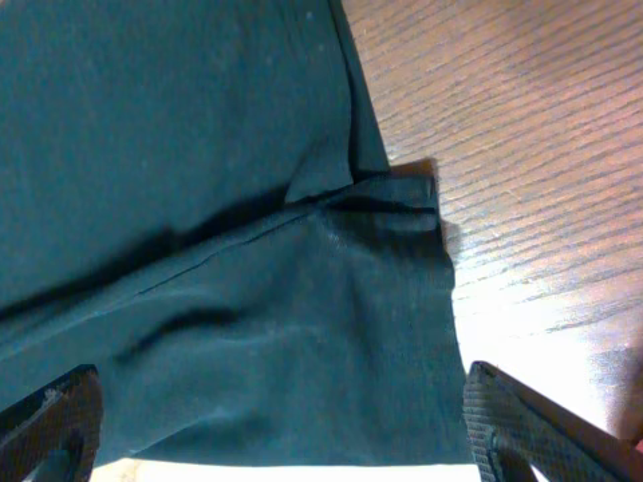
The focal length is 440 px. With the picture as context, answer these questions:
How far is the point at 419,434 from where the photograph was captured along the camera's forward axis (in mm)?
231

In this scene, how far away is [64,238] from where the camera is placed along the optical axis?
0.778 feet

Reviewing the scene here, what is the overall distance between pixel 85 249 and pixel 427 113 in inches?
7.69

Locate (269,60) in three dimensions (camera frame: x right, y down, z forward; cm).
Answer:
(-2.2, -7.7, 18.3)

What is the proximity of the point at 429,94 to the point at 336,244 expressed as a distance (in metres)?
0.075

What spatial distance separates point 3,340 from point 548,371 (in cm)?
32.3

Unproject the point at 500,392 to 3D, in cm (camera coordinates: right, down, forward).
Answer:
(3.3, 2.9, 8.5)

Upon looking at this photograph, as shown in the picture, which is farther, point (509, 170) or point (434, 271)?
point (434, 271)

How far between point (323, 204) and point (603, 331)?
0.131 metres

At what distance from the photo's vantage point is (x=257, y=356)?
238 millimetres

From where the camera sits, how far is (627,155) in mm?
171

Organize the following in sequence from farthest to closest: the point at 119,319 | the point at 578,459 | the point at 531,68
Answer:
1. the point at 119,319
2. the point at 531,68
3. the point at 578,459

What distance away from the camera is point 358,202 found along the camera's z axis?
0.197 m

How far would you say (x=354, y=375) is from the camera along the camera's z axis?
22.8cm

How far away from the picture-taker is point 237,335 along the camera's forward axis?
235 millimetres

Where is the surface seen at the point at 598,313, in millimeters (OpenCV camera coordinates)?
(116, 31, 194)

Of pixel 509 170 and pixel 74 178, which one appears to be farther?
pixel 74 178

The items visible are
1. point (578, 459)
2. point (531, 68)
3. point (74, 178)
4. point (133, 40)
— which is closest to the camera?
point (578, 459)

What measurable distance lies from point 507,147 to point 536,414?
0.128 m

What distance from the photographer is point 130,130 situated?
0.677ft

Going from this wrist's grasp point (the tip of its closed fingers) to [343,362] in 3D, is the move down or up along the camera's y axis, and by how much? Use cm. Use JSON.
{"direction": "down", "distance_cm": 2.8}

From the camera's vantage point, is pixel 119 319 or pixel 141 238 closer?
pixel 141 238

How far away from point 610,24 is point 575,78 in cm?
1.9

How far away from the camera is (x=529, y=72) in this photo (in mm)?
168

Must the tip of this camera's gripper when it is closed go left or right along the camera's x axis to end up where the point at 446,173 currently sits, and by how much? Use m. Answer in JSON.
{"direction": "right", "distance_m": 0.061}

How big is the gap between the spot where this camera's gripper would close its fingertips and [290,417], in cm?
16.5

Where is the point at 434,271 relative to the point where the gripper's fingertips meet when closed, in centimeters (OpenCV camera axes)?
(6.0, -2.1, 10.7)
